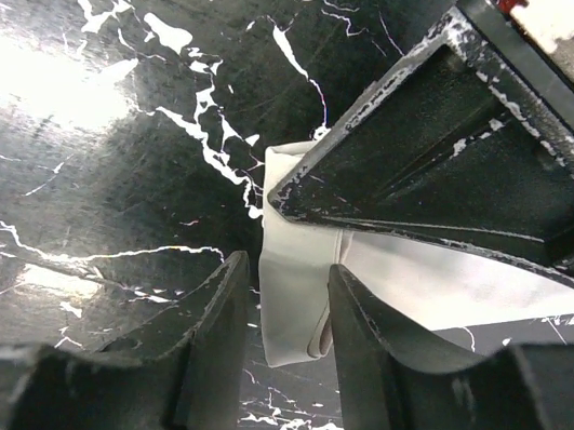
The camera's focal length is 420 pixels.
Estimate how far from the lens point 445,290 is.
18.2 centimetres

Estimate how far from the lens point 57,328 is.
15.0 centimetres

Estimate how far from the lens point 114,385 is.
4.4 centimetres

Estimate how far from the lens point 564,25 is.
6.4 centimetres

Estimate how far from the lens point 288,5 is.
13.8 centimetres

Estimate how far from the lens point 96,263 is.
14.6 centimetres

